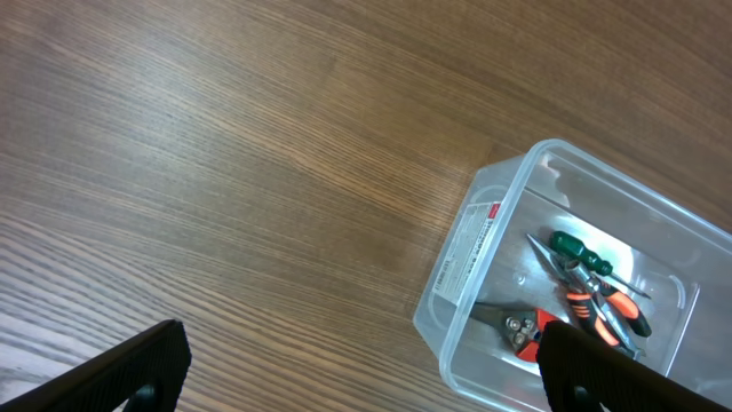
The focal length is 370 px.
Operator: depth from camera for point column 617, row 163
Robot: around 0.378m
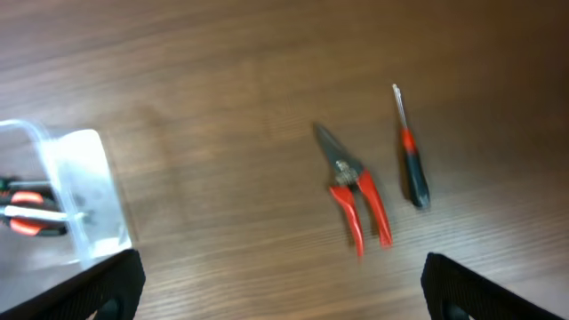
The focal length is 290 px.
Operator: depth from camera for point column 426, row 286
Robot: around 0.092m
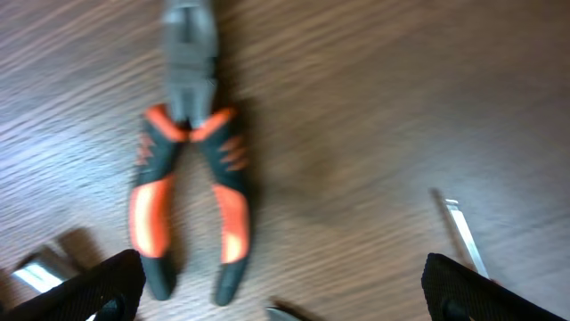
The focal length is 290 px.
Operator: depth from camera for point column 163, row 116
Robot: around 0.109m
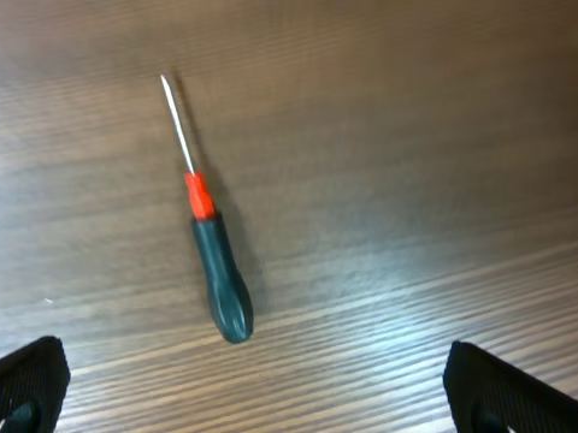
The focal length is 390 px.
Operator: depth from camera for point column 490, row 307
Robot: around 0.262m
